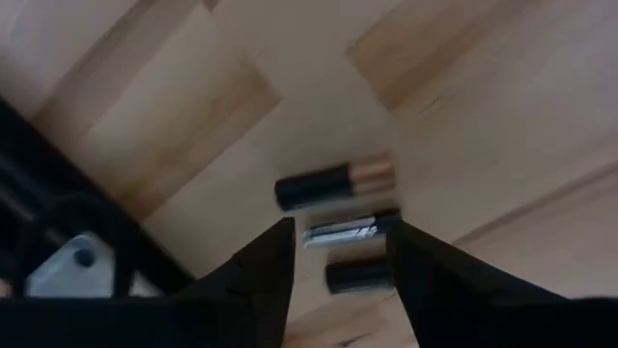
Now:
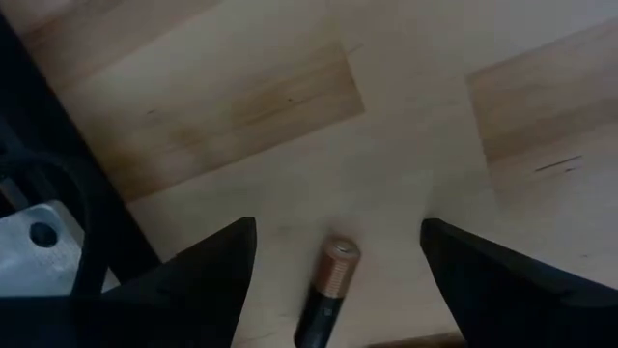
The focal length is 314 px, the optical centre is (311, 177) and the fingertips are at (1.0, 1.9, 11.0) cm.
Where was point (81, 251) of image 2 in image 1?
[113, 263]
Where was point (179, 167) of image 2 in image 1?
[170, 182]
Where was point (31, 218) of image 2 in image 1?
[73, 248]
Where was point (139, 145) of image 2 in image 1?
[137, 174]
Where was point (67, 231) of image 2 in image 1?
[101, 251]
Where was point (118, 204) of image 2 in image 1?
[133, 226]
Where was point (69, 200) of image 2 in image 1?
[96, 228]
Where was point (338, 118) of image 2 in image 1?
[266, 110]
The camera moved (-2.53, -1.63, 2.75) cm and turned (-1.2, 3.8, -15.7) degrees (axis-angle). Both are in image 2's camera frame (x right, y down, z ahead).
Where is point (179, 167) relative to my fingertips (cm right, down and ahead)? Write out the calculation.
In image 1: (170, 182)
Lens distortion: small
With the camera's turn undone = (170, 182) rotated by (1.2, -3.8, 15.7) degrees = (149, 133)
Parallax in y = 133 - 167 = -34 px
Pixels from centre = 133 - 177 = -44 px
Depth = (focal length * move down - pixels from centre * move ahead) / parallax = (314 * (-1.63) - (-44) * 2.75) / (-34) = (-511.82 - (-121)) / (-34) = -390.82 / (-34) = 11.5 cm
Right of the camera = (x - centre x) * depth / focal length = (179 - 311) * 11.5 / 314 = -4.8 cm
Down from the camera = (y - centre y) * depth / focal length = (167 - 177) * 11.5 / 314 = -0.4 cm
Offset = (right, down, depth) - fingertips = (-4.8, -0.4, 11.5) - (1.0, 1.9, 11.0) = (-5.8, -2.3, 0.5) cm
Is that point where the fingertips would close? no
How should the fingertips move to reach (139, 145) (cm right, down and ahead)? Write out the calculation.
In image 1: (137, 174)
Lens distortion: small
With the camera's turn undone = (137, 174) rotated by (1.2, -3.8, 15.7) degrees = (117, 115)
Parallax in y = 115 - 145 = -30 px
Pixels from centre = 115 - 177 = -62 px
Depth = (focal length * move down - pixels from centre * move ahead) / parallax = (314 * (-1.63) - (-62) * 2.75) / (-30) = (-511.82 - (-170.5)) / (-30) = -341.32 / (-30) = 11.4 cm
Right of the camera = (x - centre x) * depth / focal length = (139 - 311) * 11.4 / 314 = -6.2 cm
Down from the camera = (y - centre y) * depth / focal length = (145 - 177) * 11.4 / 314 = -1.2 cm
Offset = (right, down, depth) - fingertips = (-6.2, -1.2, 11.4) - (1.0, 1.9, 11.0) = (-7.2, -3.1, 0.4) cm
Is that point where the fingertips would close? no
